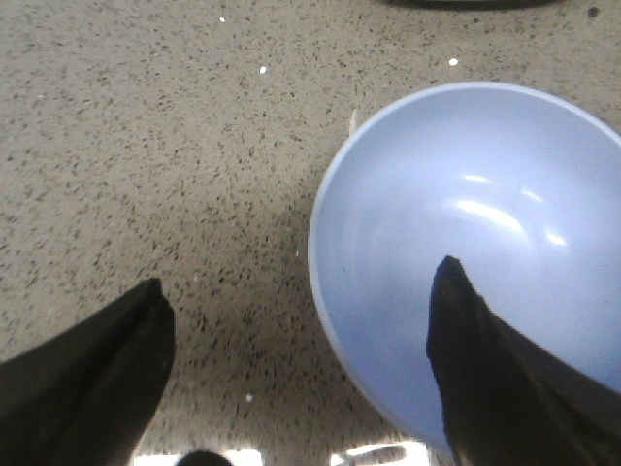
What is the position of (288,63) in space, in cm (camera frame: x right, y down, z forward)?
(-1.2, -7.8, 25.2)

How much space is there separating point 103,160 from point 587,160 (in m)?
0.215

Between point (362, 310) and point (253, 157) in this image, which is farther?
point (253, 157)

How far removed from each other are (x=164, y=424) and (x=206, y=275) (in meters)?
0.063

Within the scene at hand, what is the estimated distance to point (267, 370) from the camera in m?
0.206

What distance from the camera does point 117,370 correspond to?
84 mm

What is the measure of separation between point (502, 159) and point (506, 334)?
13.7 cm

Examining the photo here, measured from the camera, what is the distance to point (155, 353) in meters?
0.099

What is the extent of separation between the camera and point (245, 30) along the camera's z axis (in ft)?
0.847

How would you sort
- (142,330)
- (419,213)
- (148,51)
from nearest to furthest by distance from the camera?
1. (142,330)
2. (419,213)
3. (148,51)

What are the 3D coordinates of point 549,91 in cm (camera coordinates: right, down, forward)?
(12.4, -6.2, 24.9)

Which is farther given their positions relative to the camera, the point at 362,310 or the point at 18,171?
the point at 18,171

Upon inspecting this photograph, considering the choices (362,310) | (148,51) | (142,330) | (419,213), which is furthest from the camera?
(148,51)

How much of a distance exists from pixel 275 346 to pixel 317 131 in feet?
0.348

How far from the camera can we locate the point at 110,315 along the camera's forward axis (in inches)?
3.51

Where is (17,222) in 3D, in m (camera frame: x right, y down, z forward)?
(-0.137, 0.005, 0.223)

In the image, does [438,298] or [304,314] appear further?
[304,314]

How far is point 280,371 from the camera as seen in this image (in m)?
0.206

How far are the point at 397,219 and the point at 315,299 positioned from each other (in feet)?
0.232

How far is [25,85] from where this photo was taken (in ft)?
0.805

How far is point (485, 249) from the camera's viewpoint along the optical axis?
0.215 m

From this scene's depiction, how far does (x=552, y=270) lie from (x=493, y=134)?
0.211ft

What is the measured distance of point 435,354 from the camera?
109mm
